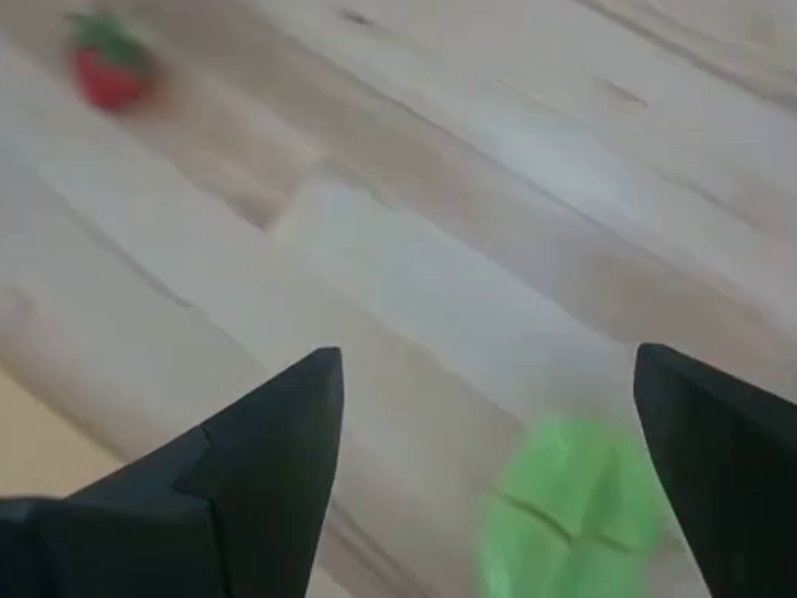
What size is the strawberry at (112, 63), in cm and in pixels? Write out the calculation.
True span ≈ 4.1 cm
Edge pixels: (112, 17), (112, 110)
Span in pixels = 110 - 17 = 93 px
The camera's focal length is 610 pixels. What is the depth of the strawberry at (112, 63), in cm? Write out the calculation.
Depth = focal length * true span / span in pixels = 610 * 4.1 / 93 = 26.9 cm
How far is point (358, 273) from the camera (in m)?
0.249
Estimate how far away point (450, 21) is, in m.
0.267
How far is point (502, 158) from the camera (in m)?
0.248
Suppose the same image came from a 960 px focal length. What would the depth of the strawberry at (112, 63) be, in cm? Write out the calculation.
Depth = focal length * true span / span in pixels = 960 * 4.1 / 93 = 42.3 cm
